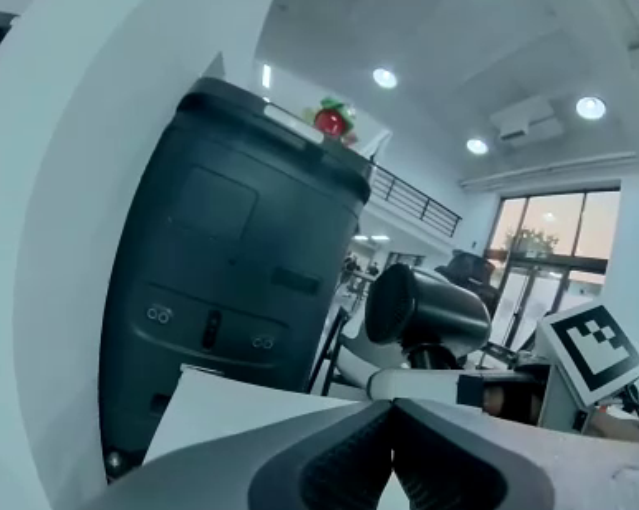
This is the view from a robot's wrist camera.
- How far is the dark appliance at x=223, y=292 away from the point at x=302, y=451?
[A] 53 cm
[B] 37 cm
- [A] 53 cm
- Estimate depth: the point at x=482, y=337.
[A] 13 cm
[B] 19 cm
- [B] 19 cm
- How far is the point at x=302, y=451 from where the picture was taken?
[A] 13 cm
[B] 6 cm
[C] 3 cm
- [B] 6 cm
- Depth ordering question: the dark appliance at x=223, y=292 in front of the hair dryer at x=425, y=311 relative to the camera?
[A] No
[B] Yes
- [A] No
